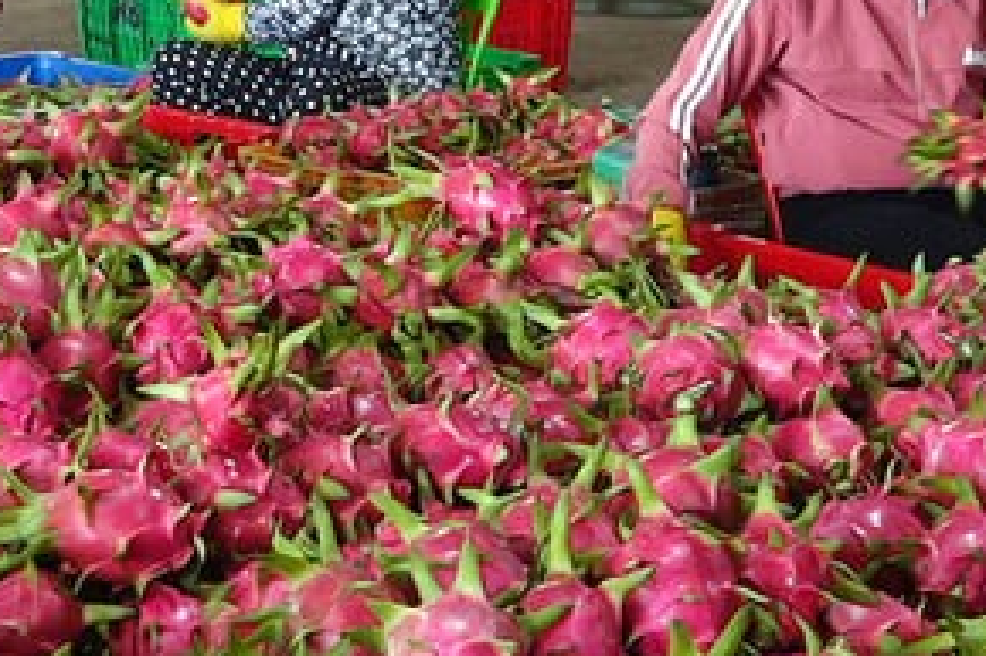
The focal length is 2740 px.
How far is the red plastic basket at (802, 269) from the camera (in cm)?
316.6
